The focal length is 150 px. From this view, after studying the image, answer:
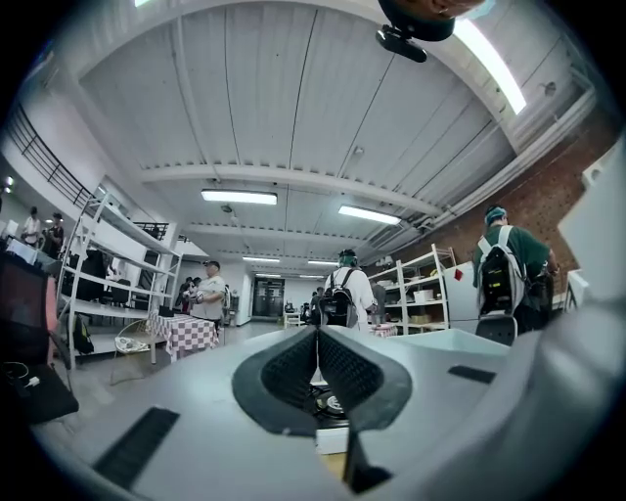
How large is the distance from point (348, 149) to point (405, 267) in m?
2.679

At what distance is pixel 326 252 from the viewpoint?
5.172 metres

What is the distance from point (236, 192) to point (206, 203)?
128.8cm

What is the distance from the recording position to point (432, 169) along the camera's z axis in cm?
178.9

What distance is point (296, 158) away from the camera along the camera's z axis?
1.823 m

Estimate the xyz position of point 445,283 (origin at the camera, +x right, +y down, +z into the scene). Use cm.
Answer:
(223.4, 55.6, 199.8)

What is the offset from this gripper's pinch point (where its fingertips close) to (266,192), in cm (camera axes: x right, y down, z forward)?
(-70.4, -90.5, 189.5)

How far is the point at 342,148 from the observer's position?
65.82 inches

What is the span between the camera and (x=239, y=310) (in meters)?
5.214

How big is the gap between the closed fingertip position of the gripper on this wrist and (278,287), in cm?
610.7

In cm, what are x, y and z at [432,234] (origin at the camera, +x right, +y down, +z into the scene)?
(267.8, -37.2, 280.7)

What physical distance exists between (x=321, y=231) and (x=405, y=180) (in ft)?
7.452

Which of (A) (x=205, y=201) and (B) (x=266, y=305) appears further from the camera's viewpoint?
(B) (x=266, y=305)

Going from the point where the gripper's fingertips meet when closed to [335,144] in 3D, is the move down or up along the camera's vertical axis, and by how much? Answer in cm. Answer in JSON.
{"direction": "up", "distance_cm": 140.7}

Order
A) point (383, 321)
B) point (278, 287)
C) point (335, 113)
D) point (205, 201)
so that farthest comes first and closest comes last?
point (278, 287) > point (383, 321) > point (205, 201) > point (335, 113)

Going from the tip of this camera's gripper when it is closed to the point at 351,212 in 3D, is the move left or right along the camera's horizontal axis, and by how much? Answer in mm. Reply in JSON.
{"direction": "right", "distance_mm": 607}

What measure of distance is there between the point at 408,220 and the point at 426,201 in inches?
25.59

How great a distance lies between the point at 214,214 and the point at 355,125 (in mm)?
3303

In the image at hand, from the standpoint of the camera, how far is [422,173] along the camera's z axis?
1.896 metres

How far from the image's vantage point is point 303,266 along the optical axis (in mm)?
5453

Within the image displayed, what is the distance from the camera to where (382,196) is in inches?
86.99

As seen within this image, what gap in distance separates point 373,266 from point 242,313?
5.288 meters

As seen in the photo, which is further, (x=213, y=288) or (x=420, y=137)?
(x=213, y=288)

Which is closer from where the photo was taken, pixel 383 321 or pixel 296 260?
pixel 383 321

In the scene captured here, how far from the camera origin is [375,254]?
490.1 centimetres

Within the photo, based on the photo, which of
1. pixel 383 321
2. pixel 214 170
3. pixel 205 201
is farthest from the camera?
pixel 383 321

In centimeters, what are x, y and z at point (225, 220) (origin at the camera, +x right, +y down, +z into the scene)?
(-218.8, -74.2, 327.2)
